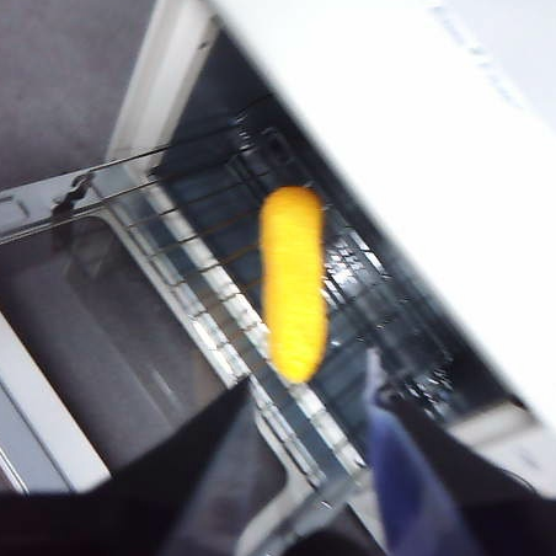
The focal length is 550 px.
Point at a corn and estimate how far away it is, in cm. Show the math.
Pixel: (290, 219)
Edges: (289, 186), (298, 381)
Size in the image = sqrt((298 - 289)^2 + (381 - 186)^2) = 195 px
Actual size ≈ 12.5 cm
Depth = focal length * actual size / size in the image = 550 * 12.5 / 195 = 35.3 cm
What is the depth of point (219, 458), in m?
0.09
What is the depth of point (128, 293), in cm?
40.0
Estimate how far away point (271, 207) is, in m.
0.35
